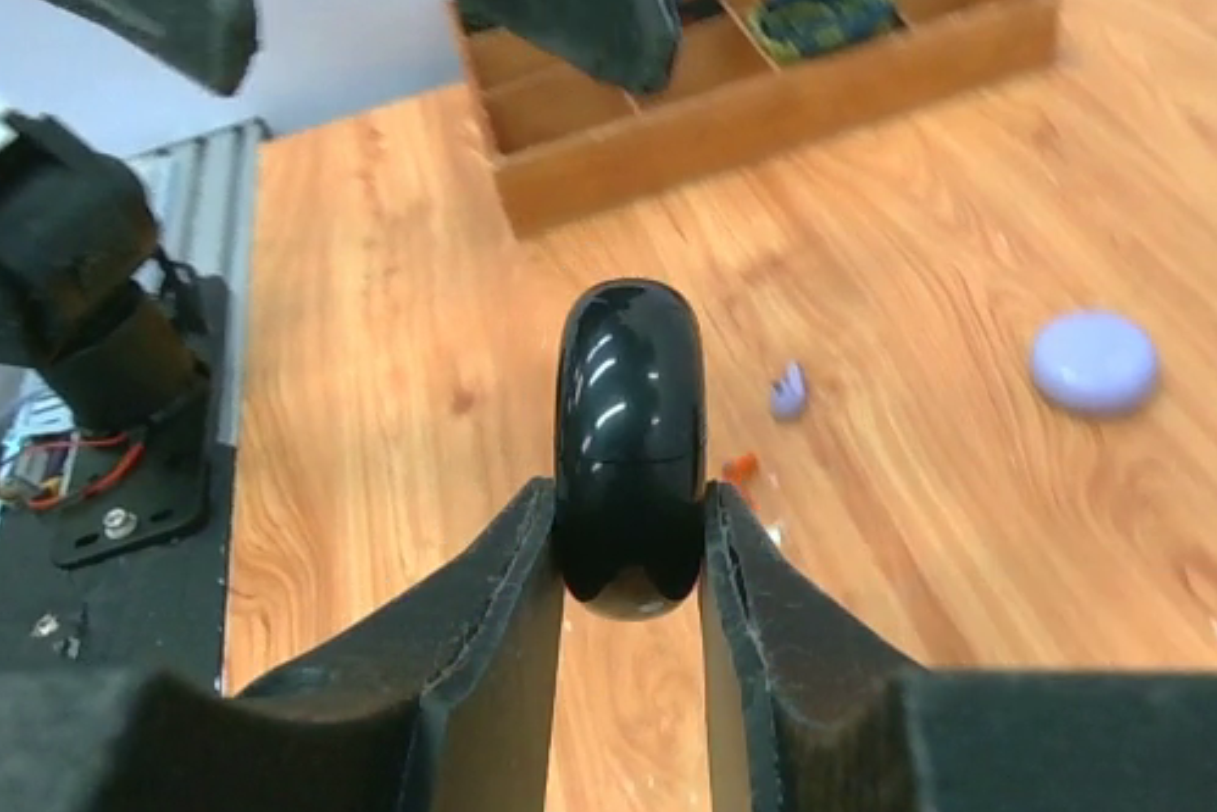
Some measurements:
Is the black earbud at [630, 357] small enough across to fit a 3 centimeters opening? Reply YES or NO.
YES
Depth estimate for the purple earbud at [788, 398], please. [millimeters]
roughly 414 millimeters
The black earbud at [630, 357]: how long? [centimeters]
roughly 4.5 centimeters
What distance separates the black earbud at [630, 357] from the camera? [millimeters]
roughly 125 millimeters
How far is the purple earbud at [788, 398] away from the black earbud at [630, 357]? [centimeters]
roughly 29.4 centimeters
